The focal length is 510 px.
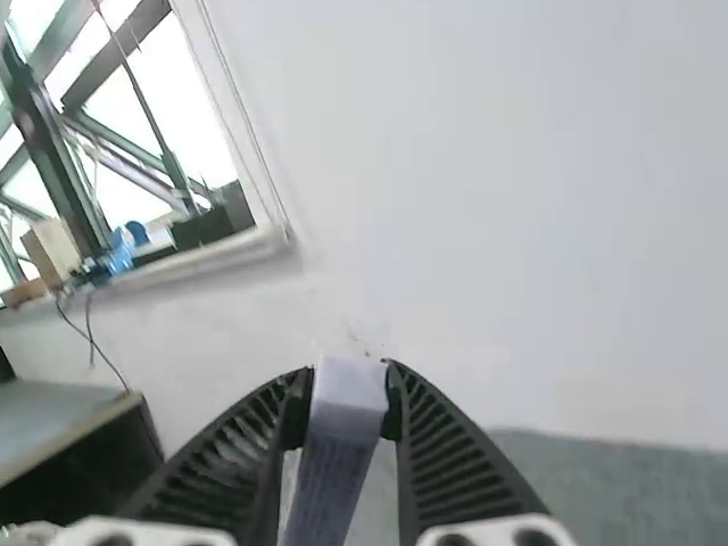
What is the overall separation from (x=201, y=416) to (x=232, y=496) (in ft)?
2.998

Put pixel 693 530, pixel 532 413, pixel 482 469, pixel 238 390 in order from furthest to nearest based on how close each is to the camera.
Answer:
1. pixel 238 390
2. pixel 532 413
3. pixel 693 530
4. pixel 482 469

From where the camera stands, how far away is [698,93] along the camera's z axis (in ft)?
1.073

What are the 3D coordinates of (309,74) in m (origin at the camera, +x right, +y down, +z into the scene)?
(-0.064, -0.198, 0.511)

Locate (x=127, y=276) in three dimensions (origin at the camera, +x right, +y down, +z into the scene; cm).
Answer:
(-40.1, 0.6, 83.7)

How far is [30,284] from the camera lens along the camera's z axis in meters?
1.283

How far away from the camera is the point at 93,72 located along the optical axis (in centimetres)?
102.7

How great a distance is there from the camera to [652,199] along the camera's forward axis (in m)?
0.365

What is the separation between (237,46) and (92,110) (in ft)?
2.409

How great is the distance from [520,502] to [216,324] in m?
0.744

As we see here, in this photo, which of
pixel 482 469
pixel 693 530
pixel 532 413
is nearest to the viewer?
pixel 482 469

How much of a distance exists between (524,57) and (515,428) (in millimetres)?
337

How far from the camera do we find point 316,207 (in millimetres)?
567

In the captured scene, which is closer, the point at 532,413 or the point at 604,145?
the point at 604,145

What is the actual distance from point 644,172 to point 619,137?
0.030 metres

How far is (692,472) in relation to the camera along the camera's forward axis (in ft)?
1.308

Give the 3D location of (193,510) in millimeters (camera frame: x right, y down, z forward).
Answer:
(-29, 37, 82)

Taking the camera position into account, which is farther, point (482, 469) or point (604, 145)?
point (604, 145)

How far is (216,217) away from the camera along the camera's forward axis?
0.686m

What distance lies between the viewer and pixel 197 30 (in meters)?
0.578

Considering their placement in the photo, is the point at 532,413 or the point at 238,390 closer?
the point at 532,413

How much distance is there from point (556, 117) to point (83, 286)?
37.23 inches

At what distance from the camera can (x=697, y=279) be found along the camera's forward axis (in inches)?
14.38
